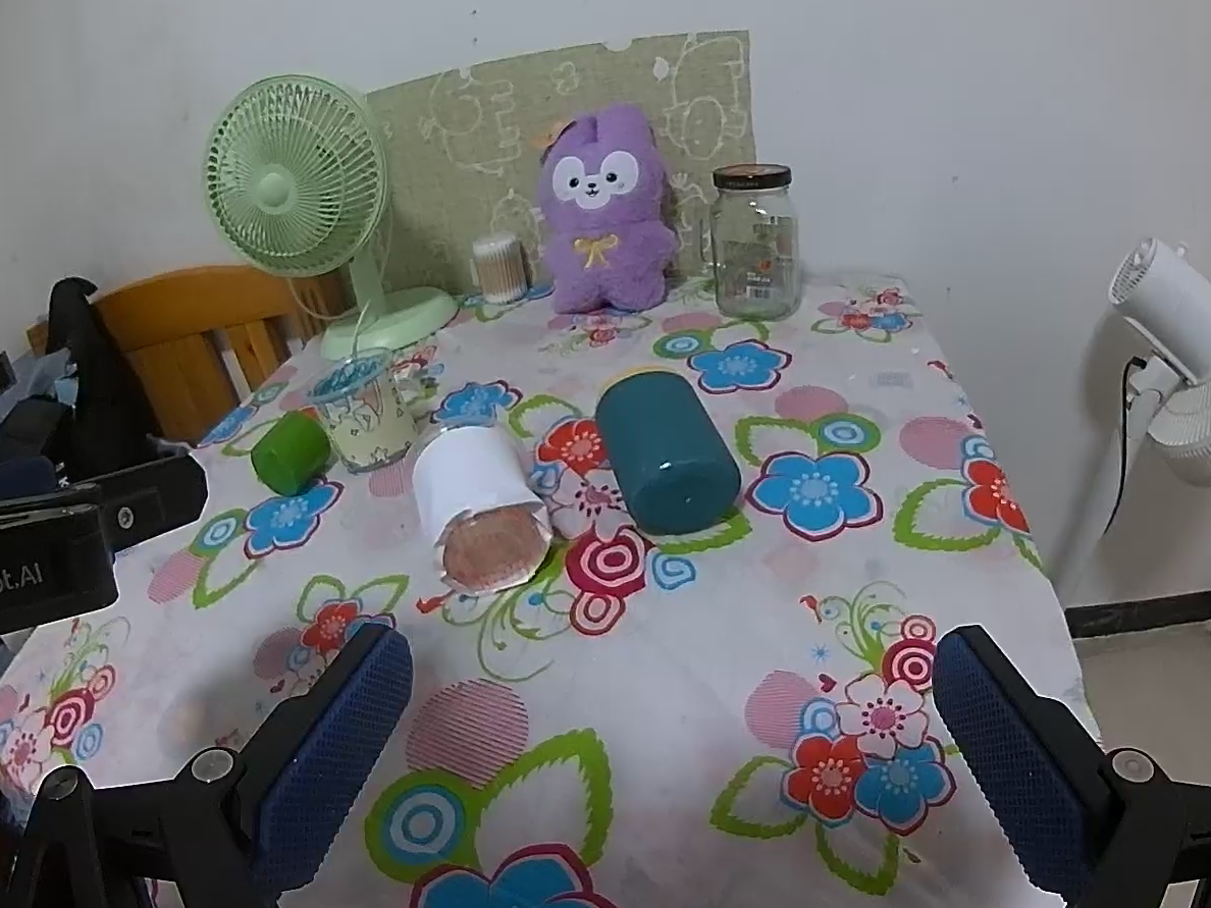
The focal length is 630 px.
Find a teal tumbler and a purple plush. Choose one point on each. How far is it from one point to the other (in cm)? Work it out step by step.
Teal tumbler: at (666, 448), depth: about 33.2 cm
Purple plush: at (610, 246), depth: about 59.9 cm
Difference in the image plane: about 21.1 cm
Depth difference = 59.9 - 33.2 = 26.7 cm
Distance = sqrt(difference in the image plane^2 + depth difference^2) = sqrt(21.1^2 + 26.7^2) = 34.0 cm
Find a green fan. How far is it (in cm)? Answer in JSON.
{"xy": [298, 196], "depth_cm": 48.4}
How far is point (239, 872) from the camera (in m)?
0.046
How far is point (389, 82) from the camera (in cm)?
60.6
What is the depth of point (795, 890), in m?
0.181
